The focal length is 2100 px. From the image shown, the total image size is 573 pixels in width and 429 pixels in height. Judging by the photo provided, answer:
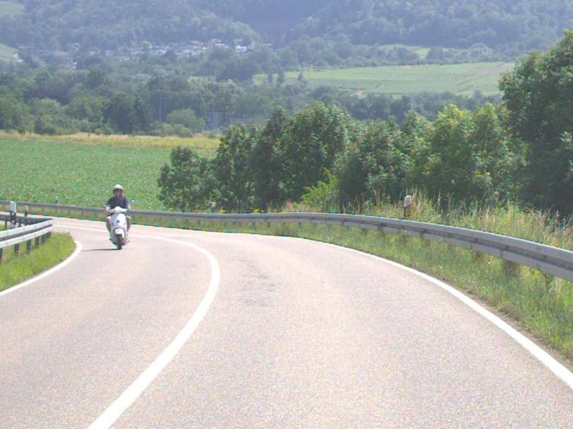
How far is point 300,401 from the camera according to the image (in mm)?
14332

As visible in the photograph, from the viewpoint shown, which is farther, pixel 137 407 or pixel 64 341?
pixel 64 341

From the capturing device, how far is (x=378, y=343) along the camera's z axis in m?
19.1

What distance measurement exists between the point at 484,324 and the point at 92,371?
564 cm

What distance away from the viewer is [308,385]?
15.3 m

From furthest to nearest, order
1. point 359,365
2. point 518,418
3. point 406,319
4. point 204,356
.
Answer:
point 406,319
point 204,356
point 359,365
point 518,418

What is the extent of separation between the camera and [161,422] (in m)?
13.1

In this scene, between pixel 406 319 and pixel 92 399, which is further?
pixel 406 319

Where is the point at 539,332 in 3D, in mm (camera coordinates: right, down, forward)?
(2429, 1126, 20039)

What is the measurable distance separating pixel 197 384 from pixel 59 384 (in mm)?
1027

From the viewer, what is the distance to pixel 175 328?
862 inches

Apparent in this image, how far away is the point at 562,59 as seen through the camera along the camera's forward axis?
4812 centimetres

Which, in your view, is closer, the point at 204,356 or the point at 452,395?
the point at 452,395

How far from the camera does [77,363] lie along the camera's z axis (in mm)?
17659

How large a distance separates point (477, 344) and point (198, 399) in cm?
476

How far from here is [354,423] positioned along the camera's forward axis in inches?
506

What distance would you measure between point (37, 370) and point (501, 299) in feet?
31.0

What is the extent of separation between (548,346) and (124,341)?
14.0 ft

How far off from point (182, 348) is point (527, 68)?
31.6m

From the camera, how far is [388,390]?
14.9 m

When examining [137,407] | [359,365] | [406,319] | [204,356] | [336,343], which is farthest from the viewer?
[406,319]

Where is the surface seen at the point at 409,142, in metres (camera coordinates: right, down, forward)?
(4.62, -2.68, 78.63)

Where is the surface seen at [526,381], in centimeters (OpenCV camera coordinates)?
(175, 121, 1520)
